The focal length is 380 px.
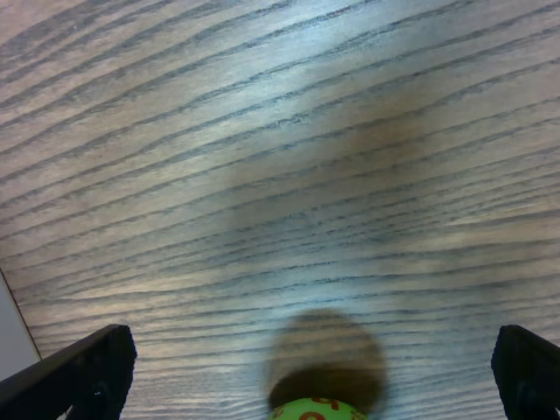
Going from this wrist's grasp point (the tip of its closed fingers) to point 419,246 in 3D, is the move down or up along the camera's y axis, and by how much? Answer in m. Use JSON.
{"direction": "up", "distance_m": 0.019}

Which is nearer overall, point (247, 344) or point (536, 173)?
point (536, 173)

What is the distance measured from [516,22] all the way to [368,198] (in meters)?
0.079

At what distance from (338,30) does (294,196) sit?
0.207 ft

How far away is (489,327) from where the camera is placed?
6.19 inches

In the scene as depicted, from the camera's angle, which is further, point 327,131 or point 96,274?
point 96,274

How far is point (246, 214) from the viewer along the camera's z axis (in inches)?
6.24

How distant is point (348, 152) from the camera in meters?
0.143

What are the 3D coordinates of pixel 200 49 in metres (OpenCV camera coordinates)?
(-0.029, -0.059, 0.141)

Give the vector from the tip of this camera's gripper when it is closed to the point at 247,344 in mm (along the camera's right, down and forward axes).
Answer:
(-22, 29, 84)

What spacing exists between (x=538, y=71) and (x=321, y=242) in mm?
100

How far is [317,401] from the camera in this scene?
0.534 feet

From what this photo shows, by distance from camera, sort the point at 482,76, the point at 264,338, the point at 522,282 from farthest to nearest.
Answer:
the point at 264,338 → the point at 522,282 → the point at 482,76

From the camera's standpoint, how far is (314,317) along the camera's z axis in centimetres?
16.9

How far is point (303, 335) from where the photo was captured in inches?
6.80

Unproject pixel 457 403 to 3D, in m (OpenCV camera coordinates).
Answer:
(0.084, 0.091, 0.172)

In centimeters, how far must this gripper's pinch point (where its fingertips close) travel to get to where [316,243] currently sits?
6.7

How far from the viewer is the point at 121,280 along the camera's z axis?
179 millimetres

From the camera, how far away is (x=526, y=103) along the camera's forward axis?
5.02 inches

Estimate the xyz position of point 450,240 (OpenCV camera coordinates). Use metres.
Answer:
(0.069, 0.013, 0.148)

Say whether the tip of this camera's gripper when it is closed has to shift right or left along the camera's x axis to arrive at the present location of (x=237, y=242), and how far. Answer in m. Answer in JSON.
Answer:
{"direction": "left", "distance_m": 0.025}

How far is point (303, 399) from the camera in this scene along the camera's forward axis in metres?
0.169

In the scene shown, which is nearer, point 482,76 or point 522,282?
point 482,76

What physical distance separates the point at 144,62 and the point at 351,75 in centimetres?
7.8

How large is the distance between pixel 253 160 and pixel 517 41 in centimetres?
10.3

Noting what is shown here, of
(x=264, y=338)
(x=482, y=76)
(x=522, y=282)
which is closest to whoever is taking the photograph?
(x=482, y=76)
